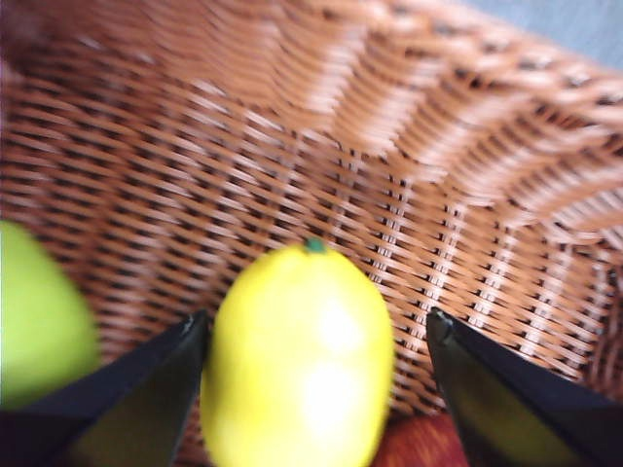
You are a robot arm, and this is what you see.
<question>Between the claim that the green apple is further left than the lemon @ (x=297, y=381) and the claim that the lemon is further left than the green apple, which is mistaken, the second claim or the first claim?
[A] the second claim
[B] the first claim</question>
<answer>[A] the second claim</answer>
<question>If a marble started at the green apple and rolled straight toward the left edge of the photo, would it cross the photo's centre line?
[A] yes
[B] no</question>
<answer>[B] no</answer>
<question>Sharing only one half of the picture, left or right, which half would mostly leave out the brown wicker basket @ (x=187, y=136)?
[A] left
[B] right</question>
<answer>[B] right</answer>
